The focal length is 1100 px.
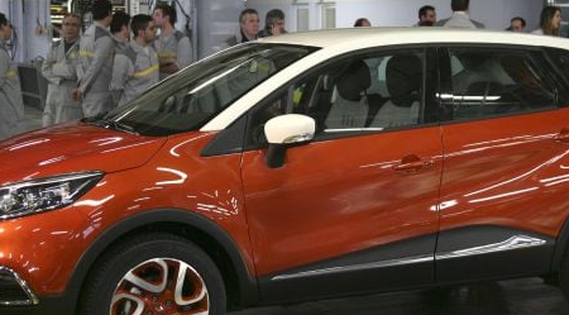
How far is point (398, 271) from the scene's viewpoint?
552 centimetres

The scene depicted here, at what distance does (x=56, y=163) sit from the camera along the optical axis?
5.02 m

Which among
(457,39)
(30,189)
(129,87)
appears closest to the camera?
(30,189)

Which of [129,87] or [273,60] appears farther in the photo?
[129,87]

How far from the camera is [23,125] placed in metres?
9.92

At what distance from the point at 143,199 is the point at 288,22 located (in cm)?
1941

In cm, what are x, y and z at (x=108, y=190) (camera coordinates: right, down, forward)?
(-79, 15, 495)

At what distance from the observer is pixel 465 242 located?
566 cm

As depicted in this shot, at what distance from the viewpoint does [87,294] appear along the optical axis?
4991 mm

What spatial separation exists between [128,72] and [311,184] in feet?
15.4

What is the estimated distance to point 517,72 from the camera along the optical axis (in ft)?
19.5

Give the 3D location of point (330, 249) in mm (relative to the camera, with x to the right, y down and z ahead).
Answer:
(225, 450, 5363)

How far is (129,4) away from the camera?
14122 millimetres

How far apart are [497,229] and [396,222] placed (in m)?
0.61

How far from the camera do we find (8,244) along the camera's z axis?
15.8ft

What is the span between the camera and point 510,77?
19.4 feet

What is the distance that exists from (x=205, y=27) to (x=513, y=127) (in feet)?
27.5

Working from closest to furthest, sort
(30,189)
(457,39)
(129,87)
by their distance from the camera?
(30,189)
(457,39)
(129,87)

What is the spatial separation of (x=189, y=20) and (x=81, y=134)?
8.57m

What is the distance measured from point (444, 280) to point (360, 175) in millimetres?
752

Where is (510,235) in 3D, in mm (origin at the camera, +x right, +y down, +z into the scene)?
(1183, 411, 5757)

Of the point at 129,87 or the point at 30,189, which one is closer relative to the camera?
the point at 30,189

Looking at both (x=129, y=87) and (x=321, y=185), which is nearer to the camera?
(x=321, y=185)
